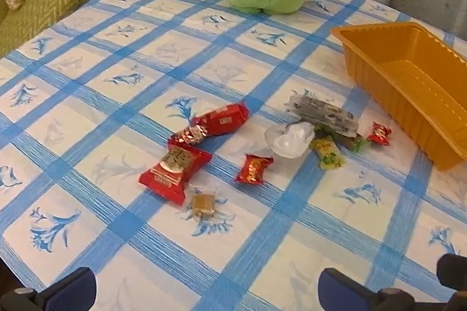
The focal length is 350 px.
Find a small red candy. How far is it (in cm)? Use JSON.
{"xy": [252, 169], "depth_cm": 34.5}
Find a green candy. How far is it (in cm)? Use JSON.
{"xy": [328, 154], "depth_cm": 36.6}
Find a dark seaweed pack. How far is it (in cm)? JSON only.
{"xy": [323, 115], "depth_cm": 36.5}
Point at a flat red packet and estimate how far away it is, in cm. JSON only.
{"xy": [175, 169], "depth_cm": 33.6}
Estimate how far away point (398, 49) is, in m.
0.487
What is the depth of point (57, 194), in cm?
35.4
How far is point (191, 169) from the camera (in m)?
0.350
